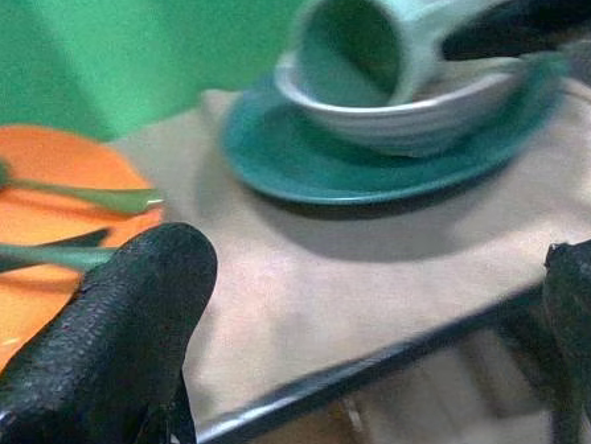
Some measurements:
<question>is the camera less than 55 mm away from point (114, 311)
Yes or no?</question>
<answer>no</answer>
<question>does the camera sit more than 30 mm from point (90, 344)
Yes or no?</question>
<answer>yes</answer>
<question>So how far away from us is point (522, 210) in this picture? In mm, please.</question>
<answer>269</answer>
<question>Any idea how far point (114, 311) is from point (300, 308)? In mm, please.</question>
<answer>203</answer>
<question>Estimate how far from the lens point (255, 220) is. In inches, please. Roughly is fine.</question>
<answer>13</answer>
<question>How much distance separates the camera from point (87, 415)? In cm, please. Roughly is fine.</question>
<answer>6</answer>
